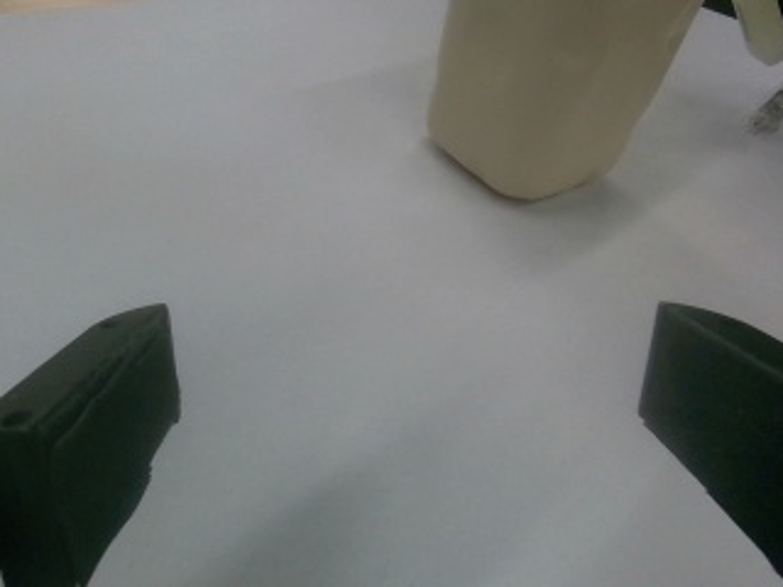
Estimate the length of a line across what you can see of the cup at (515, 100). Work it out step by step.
Actual size: about 9.9 cm
Edges: (431, 100), (652, 100)
Size in pixels = 652 - 431 = 221 px
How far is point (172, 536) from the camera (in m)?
0.136
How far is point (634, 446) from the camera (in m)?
0.170
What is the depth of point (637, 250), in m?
0.241
